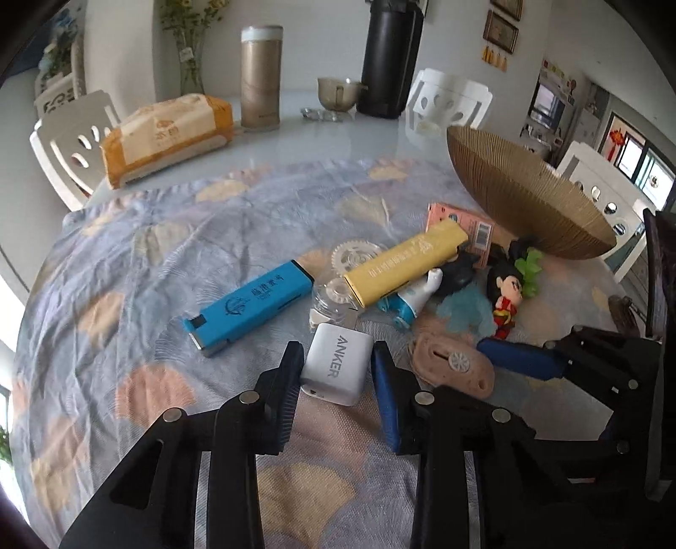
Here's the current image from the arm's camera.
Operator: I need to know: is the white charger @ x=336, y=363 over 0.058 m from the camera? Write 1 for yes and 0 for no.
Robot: 1
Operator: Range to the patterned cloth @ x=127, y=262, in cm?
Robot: About 16.1 cm
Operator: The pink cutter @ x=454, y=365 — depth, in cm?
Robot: About 12.9 cm
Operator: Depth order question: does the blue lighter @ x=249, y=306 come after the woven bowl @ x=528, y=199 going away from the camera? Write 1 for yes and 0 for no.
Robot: 0
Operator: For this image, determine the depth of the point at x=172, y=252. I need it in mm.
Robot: About 173 mm
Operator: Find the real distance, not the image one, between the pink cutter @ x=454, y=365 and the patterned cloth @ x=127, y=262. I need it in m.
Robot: About 0.245 m
